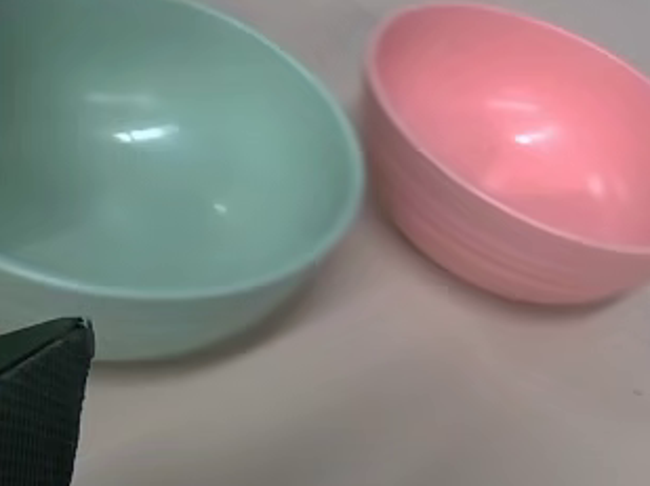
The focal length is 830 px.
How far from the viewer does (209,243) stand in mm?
267

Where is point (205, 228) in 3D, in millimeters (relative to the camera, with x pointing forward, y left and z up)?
(271, 39, 5)

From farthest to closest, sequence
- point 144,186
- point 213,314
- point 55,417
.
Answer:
point 144,186, point 213,314, point 55,417

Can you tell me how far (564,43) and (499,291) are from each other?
0.12 meters

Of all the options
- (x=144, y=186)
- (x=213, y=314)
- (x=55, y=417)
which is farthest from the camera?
(x=144, y=186)

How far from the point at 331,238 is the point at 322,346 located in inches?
1.83

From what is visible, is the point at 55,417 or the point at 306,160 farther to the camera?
the point at 306,160

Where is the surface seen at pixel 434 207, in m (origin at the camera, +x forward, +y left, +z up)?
(0.262, -0.034, 0.011)

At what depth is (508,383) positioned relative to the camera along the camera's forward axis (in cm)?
26.6

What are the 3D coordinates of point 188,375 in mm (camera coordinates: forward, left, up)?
(231, 38, -37)

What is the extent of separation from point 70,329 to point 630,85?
0.29 m

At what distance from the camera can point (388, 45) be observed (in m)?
0.29

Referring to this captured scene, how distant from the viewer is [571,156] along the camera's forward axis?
344mm

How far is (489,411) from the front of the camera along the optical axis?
0.26 m

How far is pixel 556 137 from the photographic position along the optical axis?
13.65 inches

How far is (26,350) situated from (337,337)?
17.8 centimetres

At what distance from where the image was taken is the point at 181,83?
0.29m

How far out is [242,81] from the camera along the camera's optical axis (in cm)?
28.6

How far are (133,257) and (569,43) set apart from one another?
7.75 inches

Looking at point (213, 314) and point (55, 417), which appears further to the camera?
point (213, 314)

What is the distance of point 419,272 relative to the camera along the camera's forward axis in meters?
0.29

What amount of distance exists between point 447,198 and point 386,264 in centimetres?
4.1

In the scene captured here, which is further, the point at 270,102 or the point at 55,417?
the point at 270,102
